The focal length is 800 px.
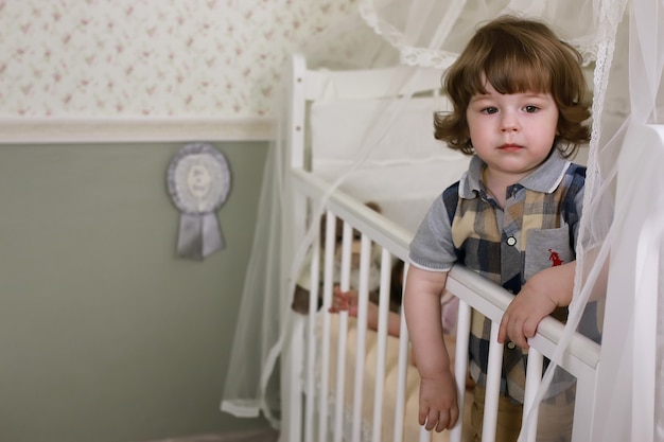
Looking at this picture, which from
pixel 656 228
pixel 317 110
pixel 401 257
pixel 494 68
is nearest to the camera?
pixel 656 228

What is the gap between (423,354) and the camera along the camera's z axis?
4.00 ft

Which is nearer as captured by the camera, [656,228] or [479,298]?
[656,228]

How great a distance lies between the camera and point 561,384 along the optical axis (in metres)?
0.93

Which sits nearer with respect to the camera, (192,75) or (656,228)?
(656,228)

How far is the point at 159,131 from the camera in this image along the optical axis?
2094mm

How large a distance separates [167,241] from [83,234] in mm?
221

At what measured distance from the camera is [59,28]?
6.41ft

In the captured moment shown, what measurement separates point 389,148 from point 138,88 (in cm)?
67

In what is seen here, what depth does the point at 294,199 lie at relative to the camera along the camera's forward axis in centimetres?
197

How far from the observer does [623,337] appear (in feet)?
2.64

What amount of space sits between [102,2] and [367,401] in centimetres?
117

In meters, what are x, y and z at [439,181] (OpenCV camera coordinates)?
(0.27, -0.10, 2.02)

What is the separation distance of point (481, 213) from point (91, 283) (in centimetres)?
133

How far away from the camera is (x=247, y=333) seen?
7.17 ft

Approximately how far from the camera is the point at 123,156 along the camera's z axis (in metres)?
2.10

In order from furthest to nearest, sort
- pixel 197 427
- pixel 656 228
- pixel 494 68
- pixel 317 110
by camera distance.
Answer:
1. pixel 197 427
2. pixel 317 110
3. pixel 494 68
4. pixel 656 228

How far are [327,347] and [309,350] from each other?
172mm

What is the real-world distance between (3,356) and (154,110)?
764mm

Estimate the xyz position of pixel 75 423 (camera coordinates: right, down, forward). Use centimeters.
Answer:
(-71, 56, 222)

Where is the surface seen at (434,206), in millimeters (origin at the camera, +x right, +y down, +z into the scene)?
(157, -23, 1221)

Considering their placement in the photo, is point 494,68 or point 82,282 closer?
point 494,68

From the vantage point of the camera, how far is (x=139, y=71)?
204 cm
